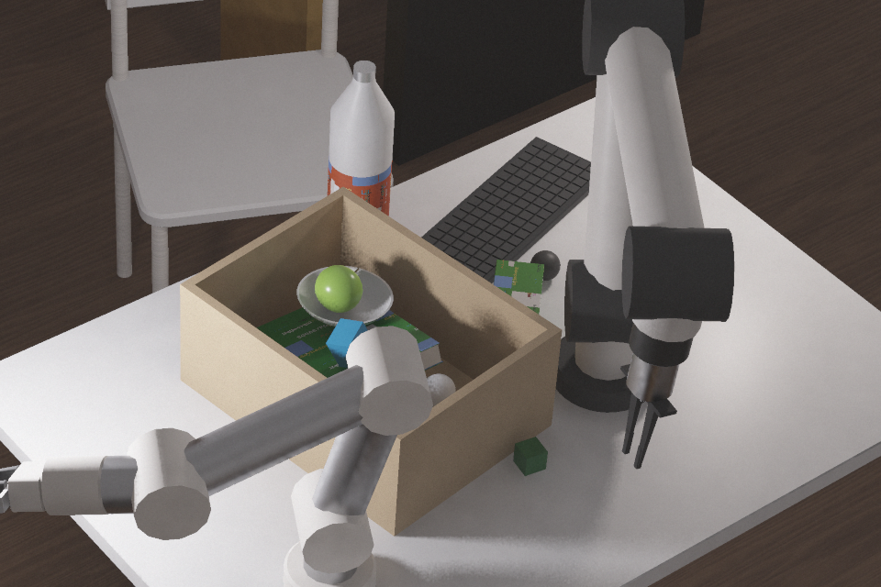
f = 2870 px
Would you say the ball seen at 548,262 lies more than 8 metres from where the camera is?
no
Would you say the block seen at 530,456 lies more than 6.4 metres from where the camera is?
no
Would you say pixel 757,567 lies more than 3 metres from where the camera is?
yes
Would you say the bottle seen at 362,139 lies more than 3.1 metres from where the camera is?
yes
Would you say pixel 327,237 lies more than 3 metres from where the camera is?
yes
